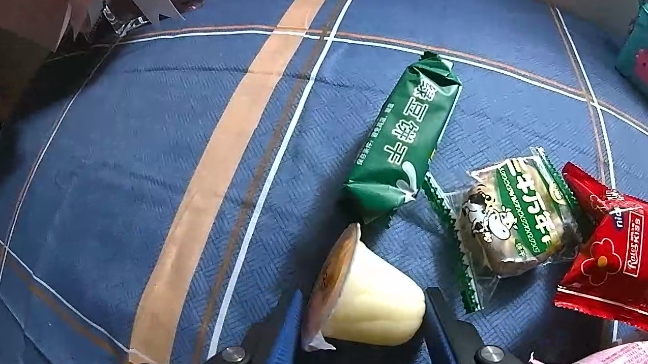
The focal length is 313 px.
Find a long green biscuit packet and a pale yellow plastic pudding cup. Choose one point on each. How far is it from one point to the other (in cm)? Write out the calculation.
Long green biscuit packet: at (401, 135), depth ≈ 11.2 cm
Pale yellow plastic pudding cup: at (367, 303), depth ≈ 9.7 cm
Difference across the image ≈ 5.9 cm
Depth difference = 11.2 − 9.7 = 1.5 cm
Straight-line distance = √(difference across the image² + depth difference²) = √(5.9² + 1.5²) = 6.1 cm
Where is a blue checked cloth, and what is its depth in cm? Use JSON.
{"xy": [106, 171], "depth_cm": 15.3}
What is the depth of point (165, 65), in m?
0.187
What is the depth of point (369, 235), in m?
0.140
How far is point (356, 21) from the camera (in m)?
0.199
